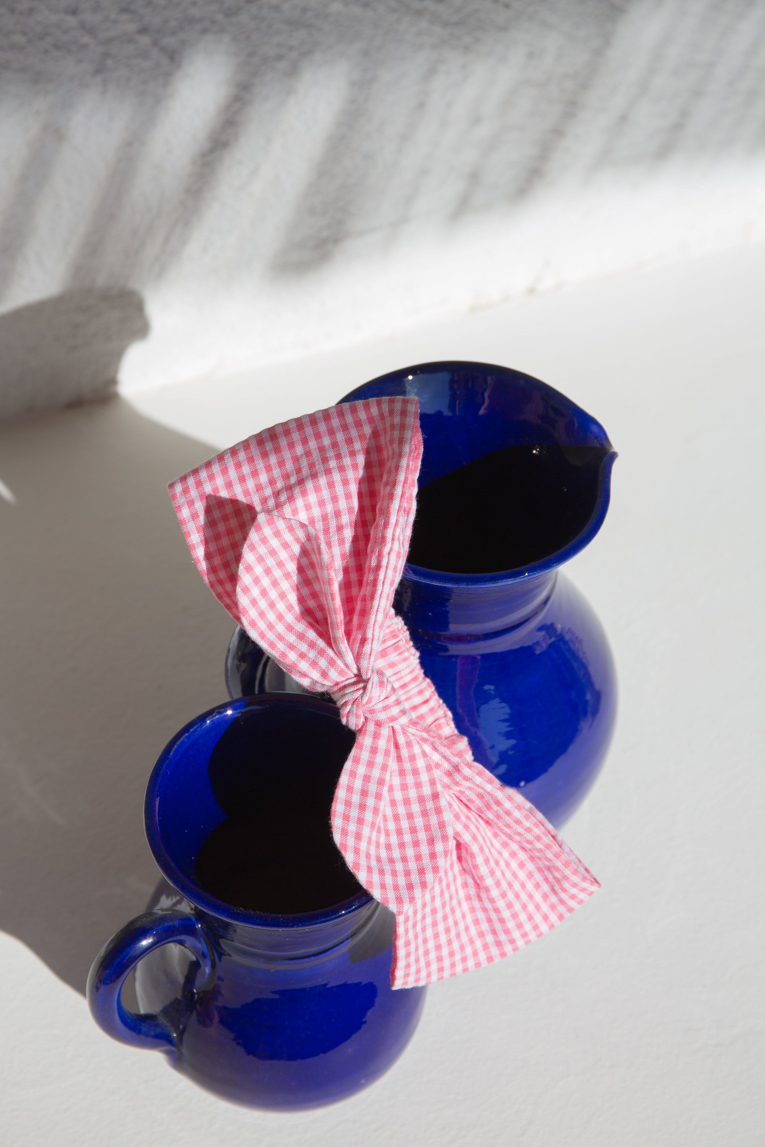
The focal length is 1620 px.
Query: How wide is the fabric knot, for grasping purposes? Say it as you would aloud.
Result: Two centimetres
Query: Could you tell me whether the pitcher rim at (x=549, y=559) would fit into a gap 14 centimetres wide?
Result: Yes
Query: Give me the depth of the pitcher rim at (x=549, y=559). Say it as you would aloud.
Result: Fifty-eight centimetres
